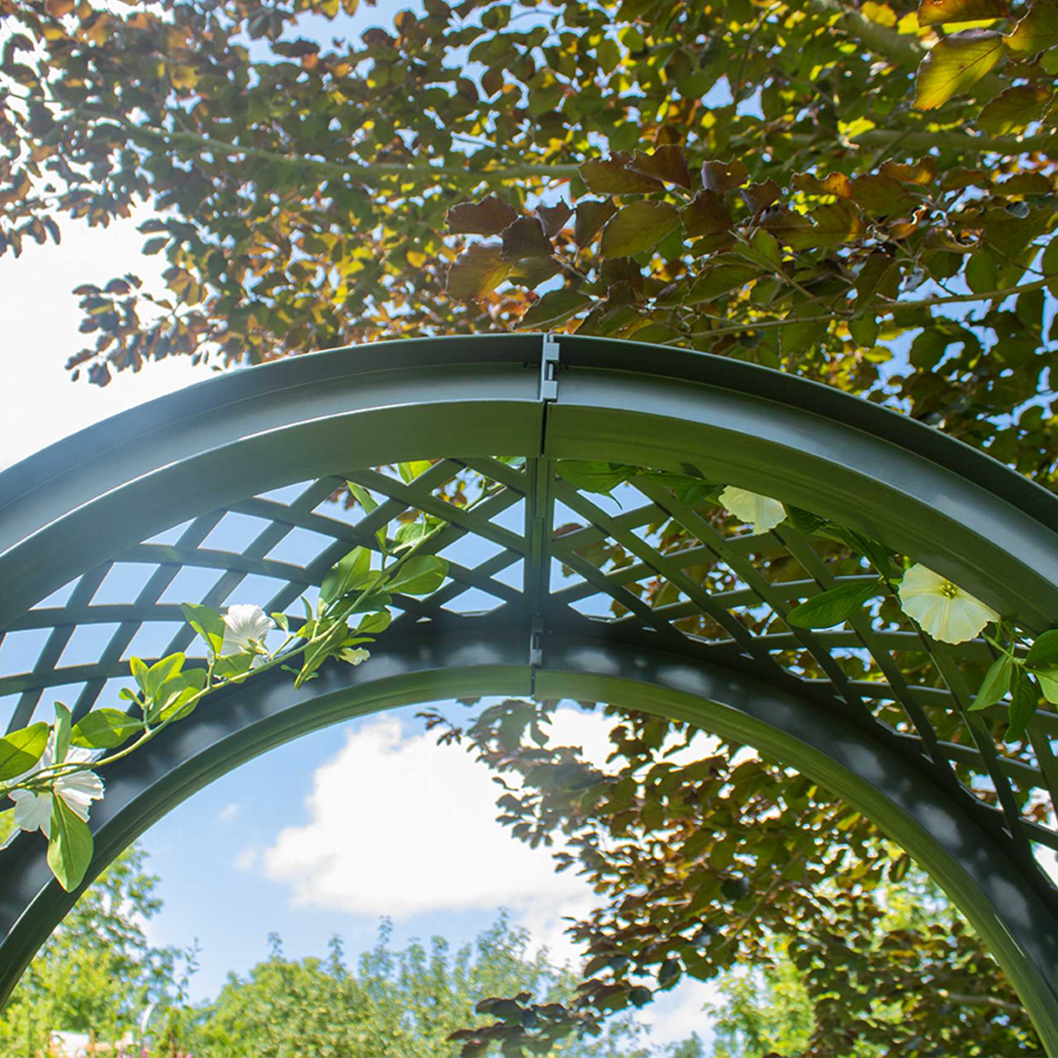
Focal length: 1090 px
The 3D distance between the green vine leaf at pixel (833, 605) and the white morning glory flower at pixel (943, 606) comes to seventy-nine millimetres.
For the spot at (683, 661) versus the white morning glory flower at pixel (943, 606), the deeper object is the spot at (683, 661).
From the viewpoint of this photo, the green vine leaf at pixel (833, 605) is eight hundred thirty-three millimetres away.
Looking through the camera, the spot at (637, 646) is about one thousand eighty-three millimetres away.
The spot at (683, 661) and the spot at (491, 348) are four hundred thirty-one millimetres apart.
Going straight from the spot at (530, 603) to the spot at (637, 646) covers one hundred seventeen millimetres.
In camera coordinates, the spot at (530, 603) has a depth of one thousand sixty-three millimetres.
